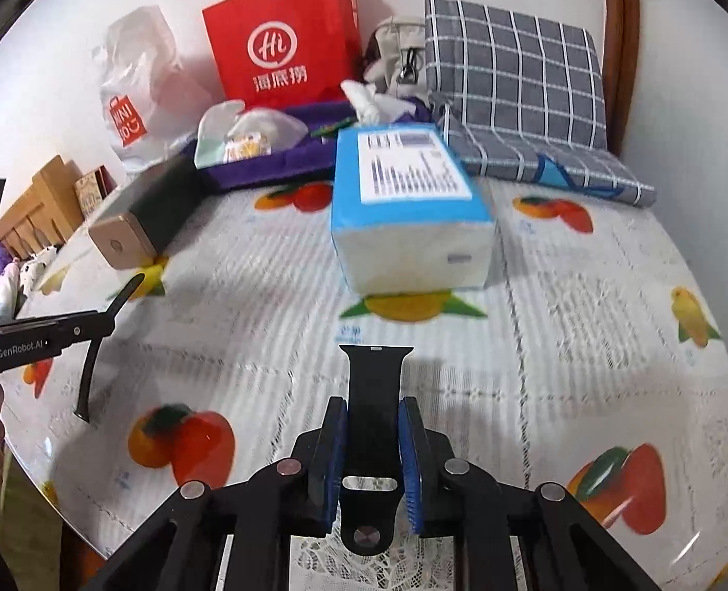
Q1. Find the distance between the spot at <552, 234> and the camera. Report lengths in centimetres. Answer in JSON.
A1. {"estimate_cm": 22.7}

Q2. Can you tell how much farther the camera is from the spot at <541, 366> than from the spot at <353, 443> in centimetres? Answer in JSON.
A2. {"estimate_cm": 5.0}

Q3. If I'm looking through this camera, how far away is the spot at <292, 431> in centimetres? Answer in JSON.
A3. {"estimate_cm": 14.6}

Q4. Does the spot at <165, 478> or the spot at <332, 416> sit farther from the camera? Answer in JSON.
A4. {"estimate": "spot at <165, 478>"}

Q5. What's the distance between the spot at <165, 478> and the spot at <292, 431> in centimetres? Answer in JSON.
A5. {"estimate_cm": 8.4}

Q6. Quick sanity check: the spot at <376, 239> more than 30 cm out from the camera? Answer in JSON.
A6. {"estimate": false}

